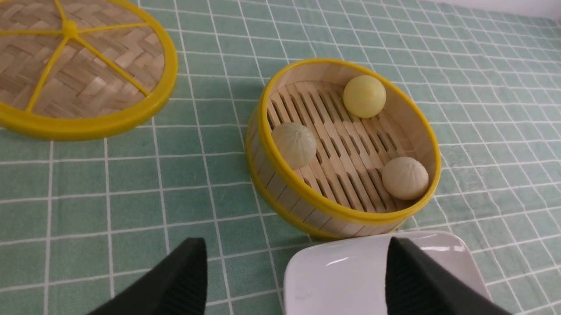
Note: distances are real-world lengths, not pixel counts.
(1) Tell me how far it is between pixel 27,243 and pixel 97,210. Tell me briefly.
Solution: roughly 2.3 in
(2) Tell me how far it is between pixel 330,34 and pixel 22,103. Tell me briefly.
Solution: roughly 17.5 in
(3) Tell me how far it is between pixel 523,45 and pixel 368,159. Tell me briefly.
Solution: roughly 25.3 in
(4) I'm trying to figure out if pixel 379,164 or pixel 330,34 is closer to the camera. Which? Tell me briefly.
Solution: Pixel 379,164 is closer.
